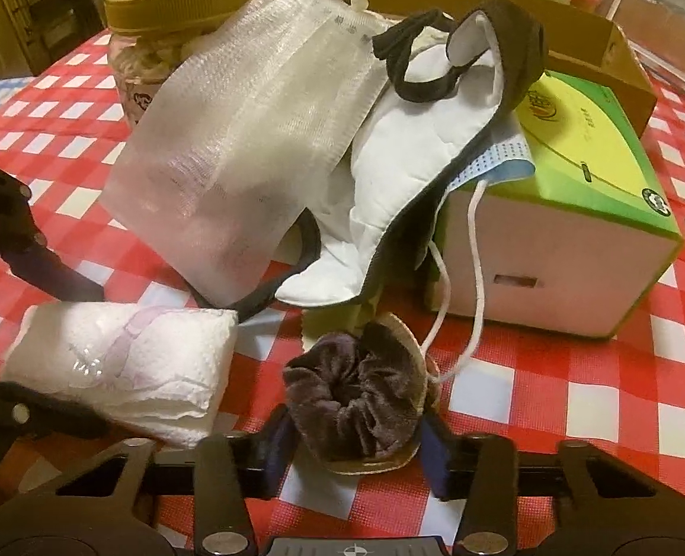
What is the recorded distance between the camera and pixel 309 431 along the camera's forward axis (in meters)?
0.149

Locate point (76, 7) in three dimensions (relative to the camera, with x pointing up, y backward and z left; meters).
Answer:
(1.435, -1.673, 1.382)

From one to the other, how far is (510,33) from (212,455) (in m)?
0.149

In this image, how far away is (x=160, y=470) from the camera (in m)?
0.086

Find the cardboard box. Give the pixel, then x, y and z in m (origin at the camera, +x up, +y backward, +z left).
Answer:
(610, 54), at (0.251, -0.374, -0.288)

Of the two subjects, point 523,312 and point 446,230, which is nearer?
point 446,230

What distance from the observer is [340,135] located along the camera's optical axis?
174 millimetres

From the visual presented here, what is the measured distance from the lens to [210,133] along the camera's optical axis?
0.568 feet

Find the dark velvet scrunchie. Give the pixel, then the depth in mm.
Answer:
[355,391], 153 mm

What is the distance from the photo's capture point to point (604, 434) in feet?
0.536

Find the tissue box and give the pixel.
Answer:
(562,231)

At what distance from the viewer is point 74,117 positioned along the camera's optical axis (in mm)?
336

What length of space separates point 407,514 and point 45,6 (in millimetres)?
2456

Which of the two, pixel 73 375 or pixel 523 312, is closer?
pixel 73 375

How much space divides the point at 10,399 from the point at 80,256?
13.3cm

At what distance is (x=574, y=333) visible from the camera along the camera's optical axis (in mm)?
190

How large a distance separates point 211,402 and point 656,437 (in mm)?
200

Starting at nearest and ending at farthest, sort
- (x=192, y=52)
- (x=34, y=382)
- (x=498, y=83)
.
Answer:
(x=498, y=83), (x=34, y=382), (x=192, y=52)

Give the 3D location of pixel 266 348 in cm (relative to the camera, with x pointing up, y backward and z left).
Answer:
(-3.1, -19.4, 3.4)

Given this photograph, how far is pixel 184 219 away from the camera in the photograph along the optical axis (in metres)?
0.183
